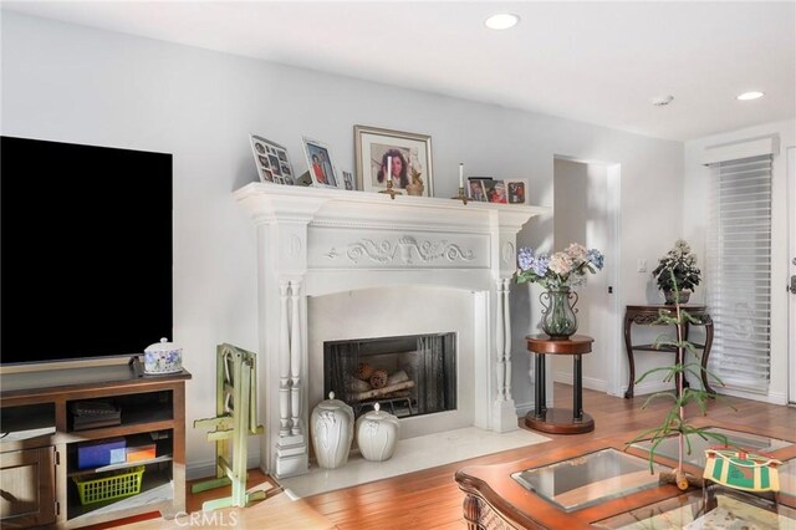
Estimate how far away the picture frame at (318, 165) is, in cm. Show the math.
Edge pixels: (313, 139), (325, 187)
Actual size: about 28.0 cm
Size in the image = sqrt((325 - 313)^2 + (187 - 139)^2) = 49 px
Focal length: about 540 px
Distance = focal length * actual size / size in the image = 540 * 28.0 / 49 = 308.6 cm
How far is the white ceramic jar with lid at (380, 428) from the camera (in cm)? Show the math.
Edge pixels: (377, 402), (377, 462)
Actual size: about 34.3 cm
Size in the image = 462 - 402 = 60 px
Distance = focal length * actual size / size in the image = 540 * 34.3 / 60 = 308.7 cm
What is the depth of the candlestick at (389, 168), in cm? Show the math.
Edge pixels: (389, 155), (389, 181)
Actual size: about 16.6 cm
Size in the image = 181 - 155 = 26 px
Distance = focal length * actual size / size in the image = 540 * 16.6 / 26 = 344.8 cm
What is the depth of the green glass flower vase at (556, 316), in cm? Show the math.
Edge pixels: (558, 288), (558, 338)
Actual size: about 34.9 cm
Size in the image = 338 - 288 = 50 px
Distance = focal length * actual size / size in the image = 540 * 34.9 / 50 = 376.9 cm
